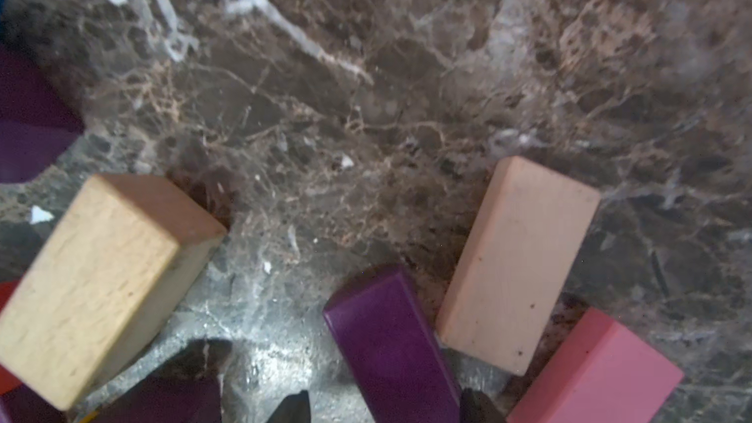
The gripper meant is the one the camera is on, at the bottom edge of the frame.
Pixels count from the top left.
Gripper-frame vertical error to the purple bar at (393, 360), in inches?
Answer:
0.3 in up
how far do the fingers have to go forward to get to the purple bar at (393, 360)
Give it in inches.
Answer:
0.4 in
